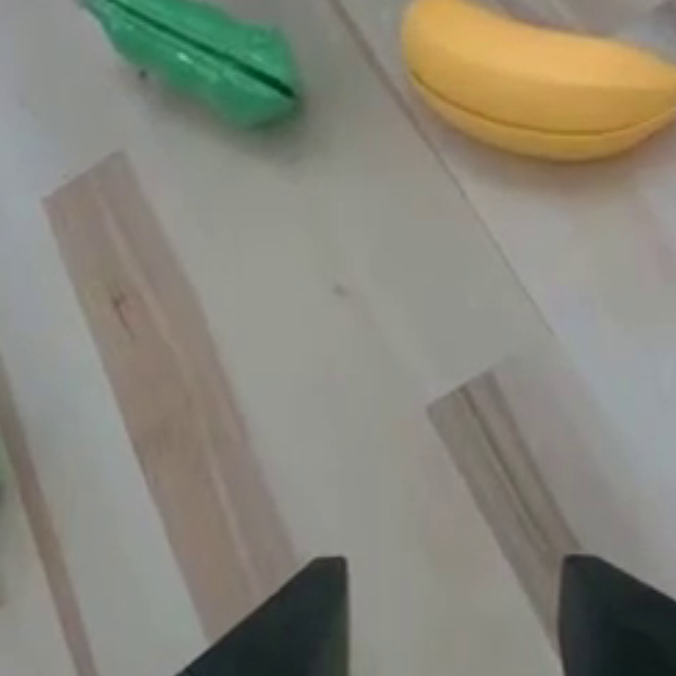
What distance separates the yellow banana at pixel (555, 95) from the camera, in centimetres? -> 25.6 centimetres.
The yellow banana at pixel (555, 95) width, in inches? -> 1.4 inches.
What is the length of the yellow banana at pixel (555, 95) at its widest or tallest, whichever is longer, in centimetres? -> 8.3 centimetres.
